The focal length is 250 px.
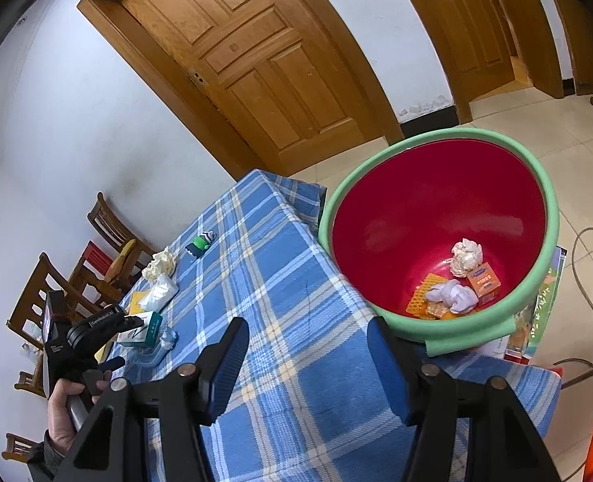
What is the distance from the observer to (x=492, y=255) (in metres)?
0.312

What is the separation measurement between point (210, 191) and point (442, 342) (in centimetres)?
157.4

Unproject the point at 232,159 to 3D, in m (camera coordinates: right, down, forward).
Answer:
(-0.372, -0.472, 1.350)

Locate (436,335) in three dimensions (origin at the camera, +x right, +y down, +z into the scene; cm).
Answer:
(10.1, 6.7, 15.0)

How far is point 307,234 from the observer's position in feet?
0.796

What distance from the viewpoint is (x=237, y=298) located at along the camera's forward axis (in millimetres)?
240

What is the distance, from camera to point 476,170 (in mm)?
241

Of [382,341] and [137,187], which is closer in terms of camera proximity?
[382,341]

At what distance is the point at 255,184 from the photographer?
1.356 feet

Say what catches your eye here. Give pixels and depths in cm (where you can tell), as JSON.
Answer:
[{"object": "orange box", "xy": [484, 285], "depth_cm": 29.2}, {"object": "orange net", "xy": [424, 301]}, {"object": "red bin", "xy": [436, 220], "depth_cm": 34.4}, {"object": "pale crumpled wad", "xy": [452, 297], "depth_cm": 30.0}, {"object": "paper ball", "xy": [466, 256], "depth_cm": 32.5}]

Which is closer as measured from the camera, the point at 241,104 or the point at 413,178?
the point at 413,178

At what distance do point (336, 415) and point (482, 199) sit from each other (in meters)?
0.317

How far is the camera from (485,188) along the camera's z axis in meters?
0.246

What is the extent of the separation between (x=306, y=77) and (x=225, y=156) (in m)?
0.648

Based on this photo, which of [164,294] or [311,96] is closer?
[164,294]

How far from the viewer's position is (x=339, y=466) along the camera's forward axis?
93 mm

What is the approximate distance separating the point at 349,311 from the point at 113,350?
49.8cm

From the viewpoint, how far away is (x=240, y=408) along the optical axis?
153mm
